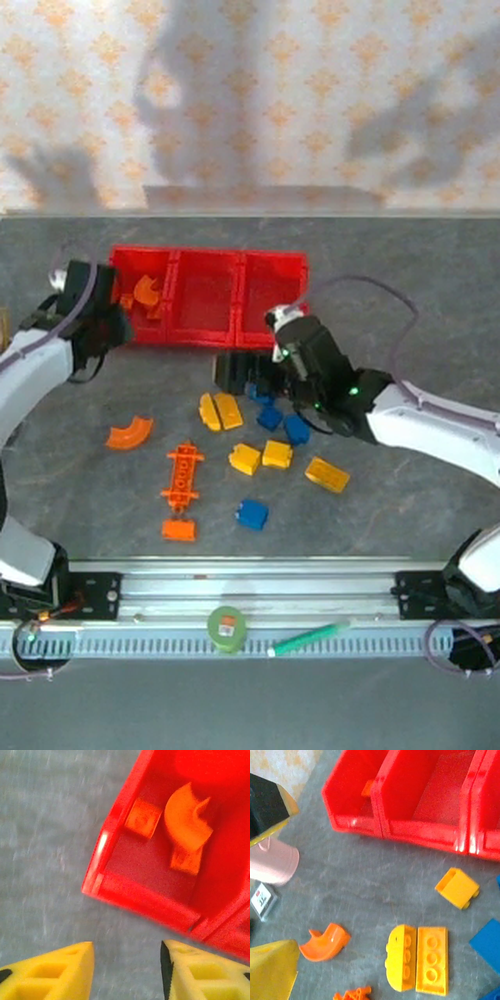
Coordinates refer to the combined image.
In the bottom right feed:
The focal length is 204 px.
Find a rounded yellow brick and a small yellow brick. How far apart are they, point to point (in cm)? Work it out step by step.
Rounded yellow brick: at (402, 957), depth ≈ 20.8 cm
Small yellow brick: at (458, 887), depth ≈ 21.2 cm
Offset across the image ≈ 9.2 cm
Depth offset = 21.2 - 20.8 = 0.4 cm
Straight-line distance = sqrt(offset across the image^2 + depth offset^2) = sqrt(9.2^2 + 0.4^2) = 9.2 cm
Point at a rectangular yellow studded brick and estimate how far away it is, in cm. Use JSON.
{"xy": [430, 958], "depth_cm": 21.3}
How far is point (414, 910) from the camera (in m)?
0.25
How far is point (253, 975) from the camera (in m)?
0.07
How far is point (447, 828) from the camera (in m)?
0.22
